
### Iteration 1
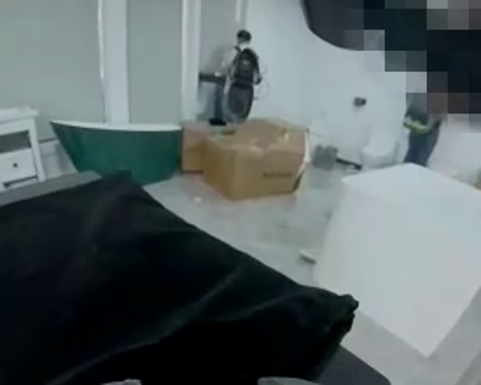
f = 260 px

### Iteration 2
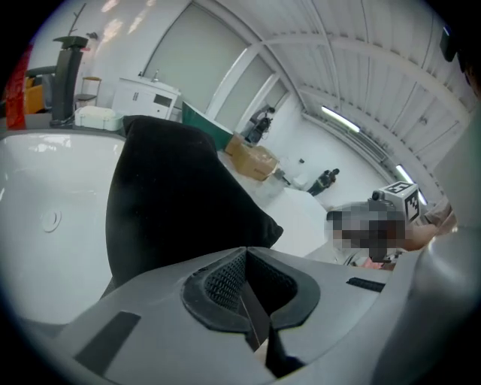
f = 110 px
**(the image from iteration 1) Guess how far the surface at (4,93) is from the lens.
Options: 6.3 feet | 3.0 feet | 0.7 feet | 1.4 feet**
6.3 feet

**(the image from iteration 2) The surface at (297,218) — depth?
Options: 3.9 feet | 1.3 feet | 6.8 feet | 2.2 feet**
3.9 feet

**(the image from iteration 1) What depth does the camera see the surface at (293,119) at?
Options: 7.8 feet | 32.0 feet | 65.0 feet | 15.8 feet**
15.8 feet

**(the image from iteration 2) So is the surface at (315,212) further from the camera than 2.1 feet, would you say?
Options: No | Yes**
Yes

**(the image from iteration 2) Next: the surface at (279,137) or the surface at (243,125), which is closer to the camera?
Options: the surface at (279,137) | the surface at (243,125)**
the surface at (243,125)

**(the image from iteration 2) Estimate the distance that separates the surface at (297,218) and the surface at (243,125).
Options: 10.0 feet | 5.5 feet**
10.0 feet

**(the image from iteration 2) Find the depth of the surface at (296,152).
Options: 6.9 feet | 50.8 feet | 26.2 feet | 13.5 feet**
13.5 feet

